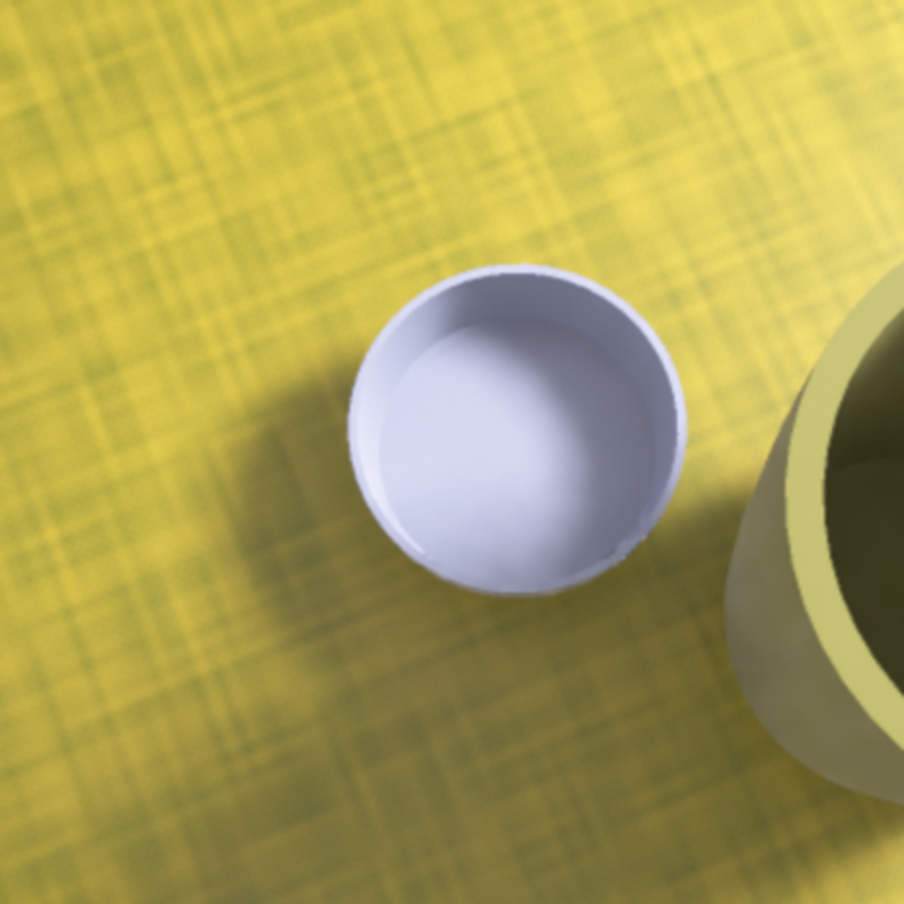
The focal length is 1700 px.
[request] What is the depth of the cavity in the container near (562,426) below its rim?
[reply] 18 mm
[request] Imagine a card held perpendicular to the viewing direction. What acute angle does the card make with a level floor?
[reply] 13°
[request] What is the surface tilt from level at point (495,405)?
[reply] 0°
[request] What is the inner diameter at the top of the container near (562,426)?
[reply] 51 mm
